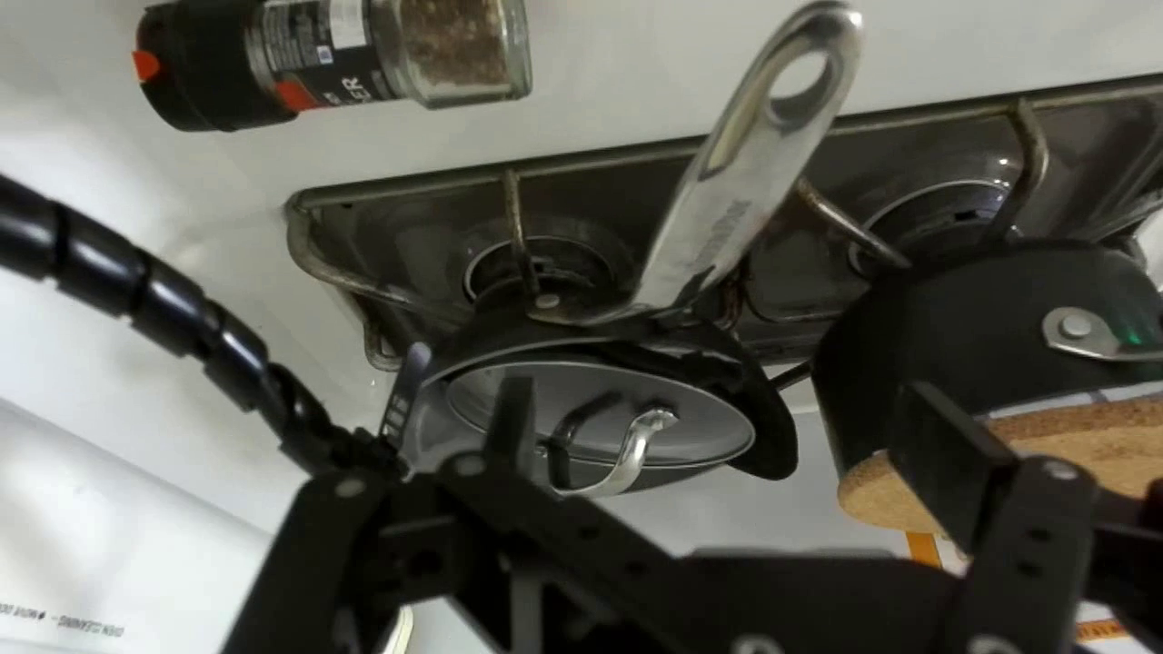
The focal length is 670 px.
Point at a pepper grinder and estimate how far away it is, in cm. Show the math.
Location: (332, 60)
Edge pixels: (134, 66), (531, 66)
Apparent size = 531 - 134 = 397 px
True size ≈ 12.3 cm
Distance from the camera = focal length × true size / apparent size = 670 × 12.3 / 397 = 20.8 cm
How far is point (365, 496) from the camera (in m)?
0.104
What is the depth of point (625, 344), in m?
0.277
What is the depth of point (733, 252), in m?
0.186
